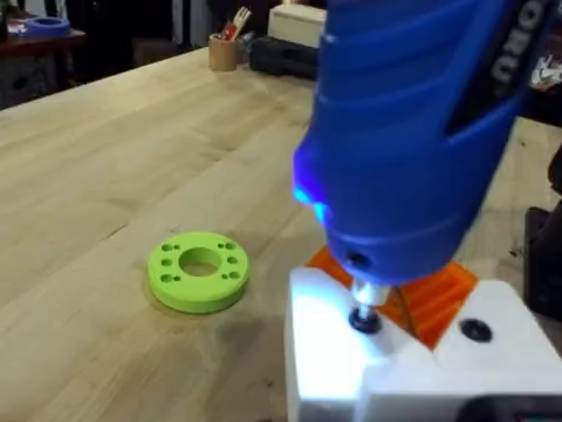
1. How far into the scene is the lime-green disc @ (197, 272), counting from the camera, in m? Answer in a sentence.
The estimated depth of the lime-green disc @ (197, 272) from the camera is 0.386 m.
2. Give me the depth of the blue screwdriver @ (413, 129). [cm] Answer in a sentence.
In this image, the depth of the blue screwdriver @ (413, 129) is roughly 8.2 cm.
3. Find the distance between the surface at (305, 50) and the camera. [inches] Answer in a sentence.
The distance between the lens and the surface at (305, 50) is 34.4 in.
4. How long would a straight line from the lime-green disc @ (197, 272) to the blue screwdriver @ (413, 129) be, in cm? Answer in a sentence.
The actual distance between the lime-green disc @ (197, 272) and the blue screwdriver @ (413, 129) is close to 32.9 cm.
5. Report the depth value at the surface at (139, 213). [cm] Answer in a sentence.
The surface at (139, 213) has a depth from the camera of 45.5 cm.
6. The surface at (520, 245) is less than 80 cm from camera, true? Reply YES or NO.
YES
